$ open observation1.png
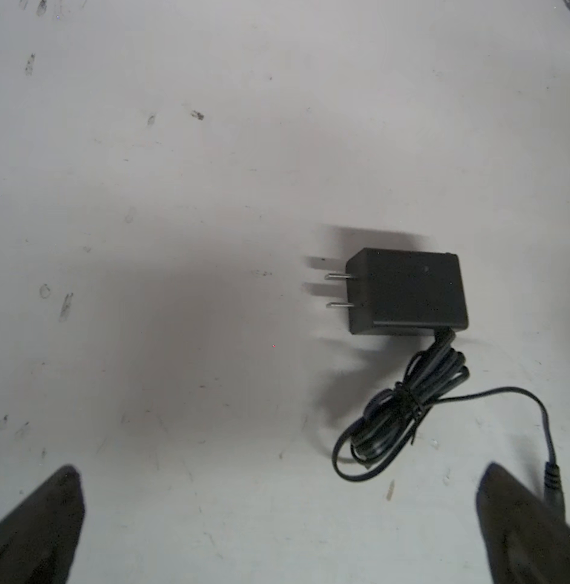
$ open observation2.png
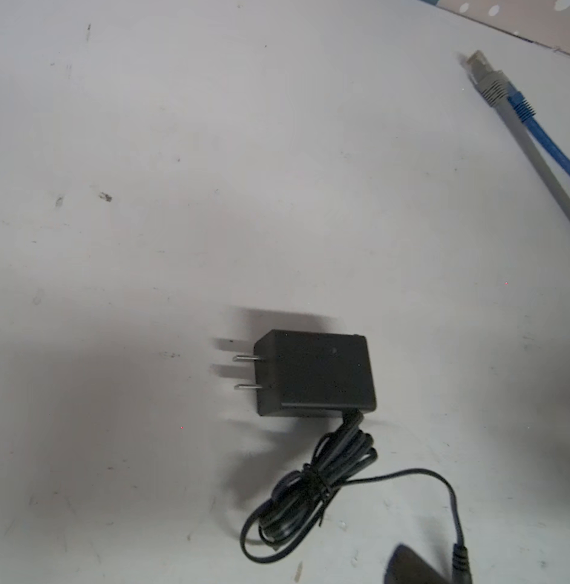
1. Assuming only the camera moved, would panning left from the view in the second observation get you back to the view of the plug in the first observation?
yes
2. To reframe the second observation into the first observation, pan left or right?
left
